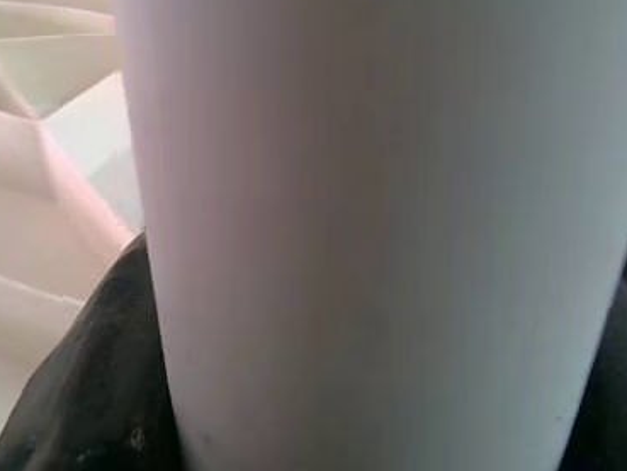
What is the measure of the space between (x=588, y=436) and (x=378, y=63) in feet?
0.12

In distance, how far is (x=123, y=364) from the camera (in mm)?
61

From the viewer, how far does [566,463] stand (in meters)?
0.07

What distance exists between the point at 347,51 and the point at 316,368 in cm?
2.4

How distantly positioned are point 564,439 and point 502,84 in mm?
32

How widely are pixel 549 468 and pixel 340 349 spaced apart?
0.97 inches

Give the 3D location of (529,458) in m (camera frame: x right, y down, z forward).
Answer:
(0.018, 0.018, 0.061)

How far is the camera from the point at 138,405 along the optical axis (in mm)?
59

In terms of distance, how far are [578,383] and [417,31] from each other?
0.03 m

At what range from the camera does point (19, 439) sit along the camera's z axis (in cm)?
6.0

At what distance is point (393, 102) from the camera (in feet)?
0.17

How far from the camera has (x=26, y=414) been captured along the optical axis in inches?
2.41

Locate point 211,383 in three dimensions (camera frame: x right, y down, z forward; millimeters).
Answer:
(-9, 12, 59)

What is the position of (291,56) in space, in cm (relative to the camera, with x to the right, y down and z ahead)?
(-0.2, -1.4, 5.2)

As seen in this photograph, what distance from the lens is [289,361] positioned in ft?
0.18

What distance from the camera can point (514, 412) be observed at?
0.06 m

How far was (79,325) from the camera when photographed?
0.219 ft
